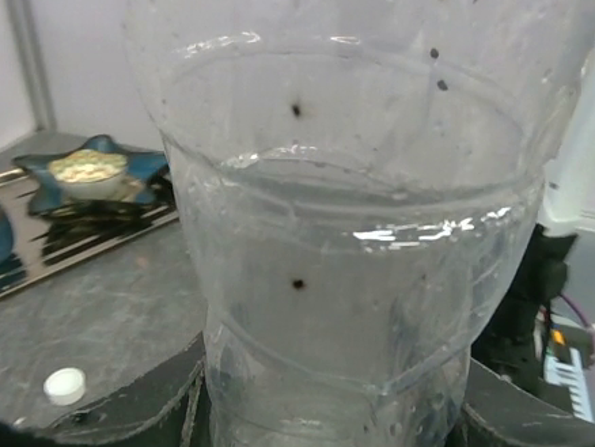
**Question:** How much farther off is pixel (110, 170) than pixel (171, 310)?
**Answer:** 14.6 cm

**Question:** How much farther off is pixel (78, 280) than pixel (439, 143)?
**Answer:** 53.0 cm

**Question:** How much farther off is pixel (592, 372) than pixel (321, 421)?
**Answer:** 43.0 cm

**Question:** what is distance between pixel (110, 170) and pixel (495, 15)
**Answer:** 70.3 cm

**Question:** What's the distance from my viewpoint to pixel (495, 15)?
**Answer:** 6.5 cm

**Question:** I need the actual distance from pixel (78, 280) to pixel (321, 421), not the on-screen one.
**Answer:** 57.1 cm

